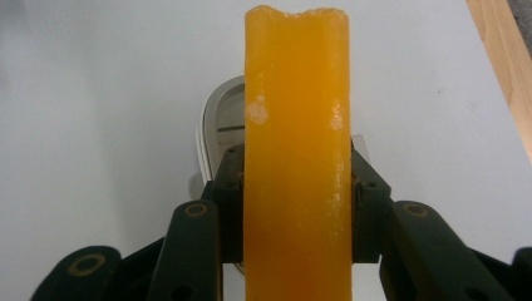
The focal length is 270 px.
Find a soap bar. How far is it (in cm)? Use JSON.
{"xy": [297, 142], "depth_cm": 7.4}
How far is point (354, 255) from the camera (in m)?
0.080
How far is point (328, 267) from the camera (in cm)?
7.3
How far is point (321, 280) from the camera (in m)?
0.073
